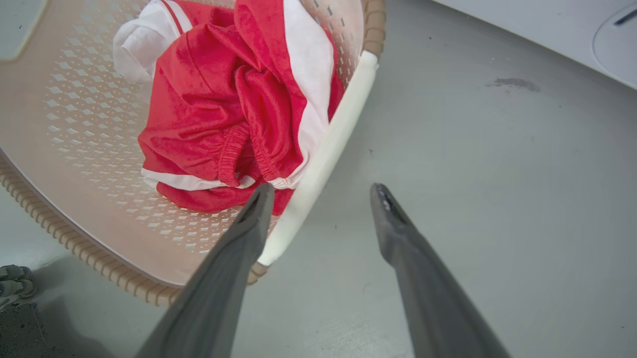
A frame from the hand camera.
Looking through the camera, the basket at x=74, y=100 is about 25 centimeters away.
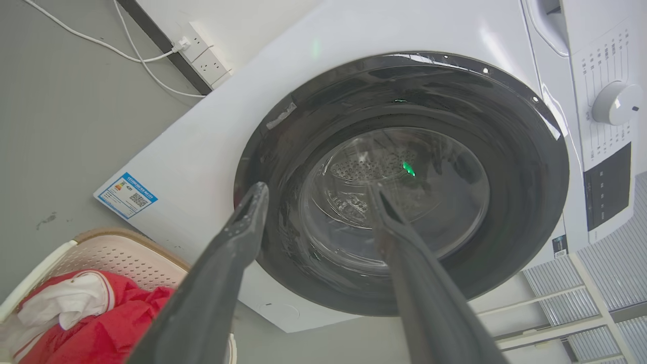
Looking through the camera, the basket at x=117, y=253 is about 39 centimeters away.
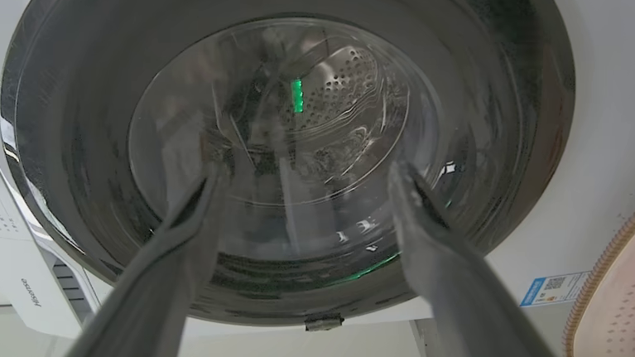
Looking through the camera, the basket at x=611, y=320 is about 50 centimeters away.
